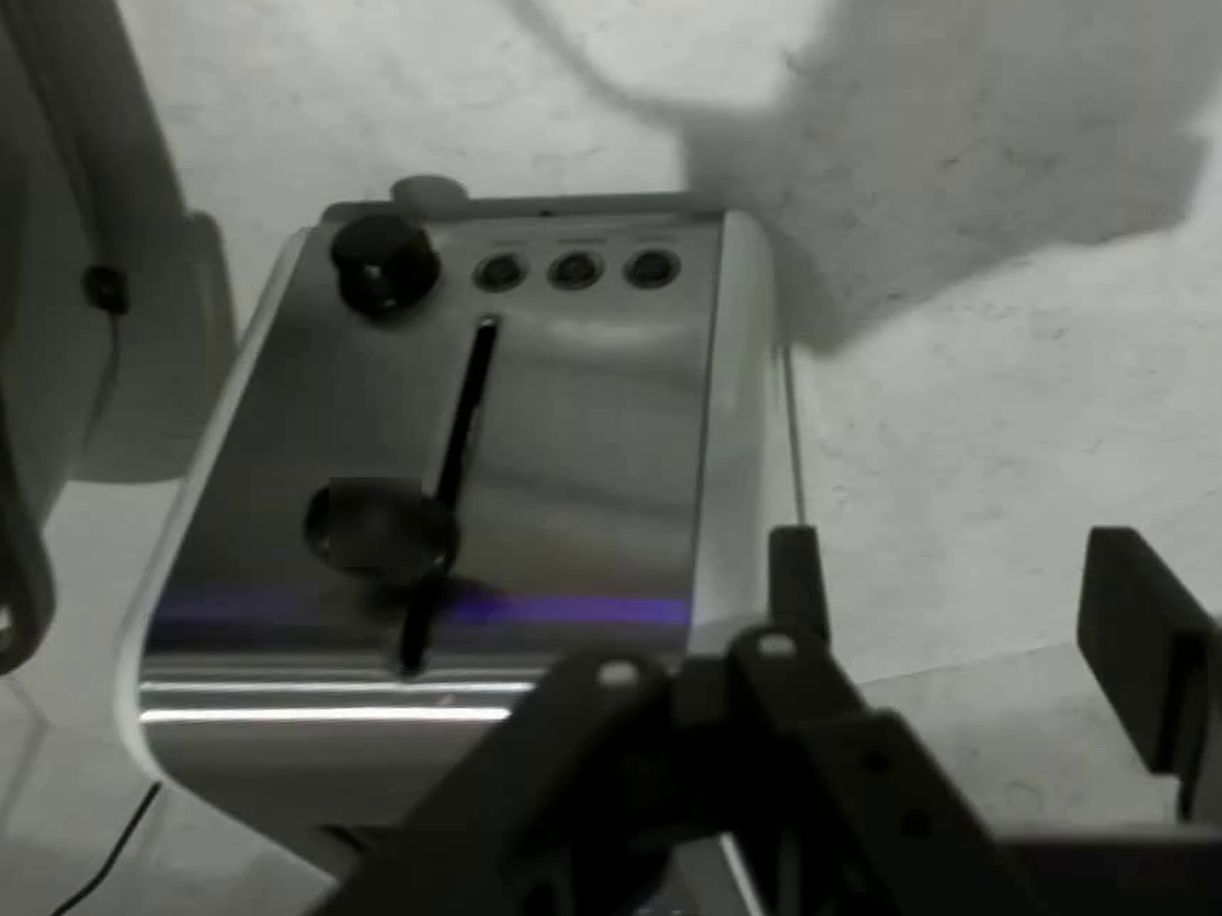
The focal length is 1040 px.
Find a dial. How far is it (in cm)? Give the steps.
Pixel: (383, 265)
Edge pixels: (361, 218), (405, 312)
Size in the image = sqrt((405 - 361)^2 + (312 - 218)^2) = 104 px
Real size ≈ 2.8 cm
Depth = focal length * real size / size in the image = 1040 * 2.8 / 104 = 28.0 cm
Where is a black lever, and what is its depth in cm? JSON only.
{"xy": [380, 533], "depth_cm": 22.0}
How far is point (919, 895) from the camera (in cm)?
7.8
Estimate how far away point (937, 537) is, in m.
0.508
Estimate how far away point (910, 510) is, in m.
0.490
